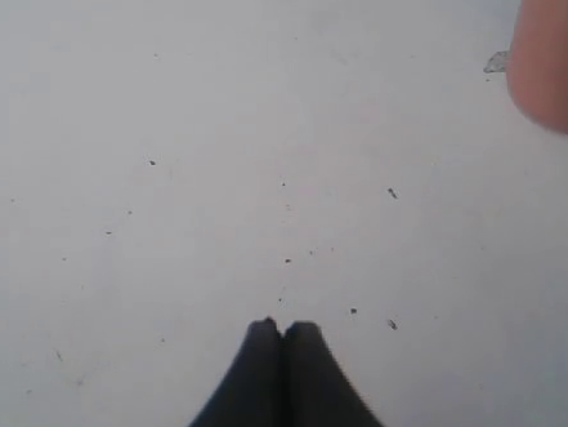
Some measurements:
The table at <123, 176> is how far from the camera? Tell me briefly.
It's 33.1cm away.
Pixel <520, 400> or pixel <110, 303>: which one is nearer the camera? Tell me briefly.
It's pixel <520, 400>.
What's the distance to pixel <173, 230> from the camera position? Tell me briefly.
It's roughly 30.1cm from the lens.
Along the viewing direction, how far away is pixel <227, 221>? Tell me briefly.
Around 30.1cm.
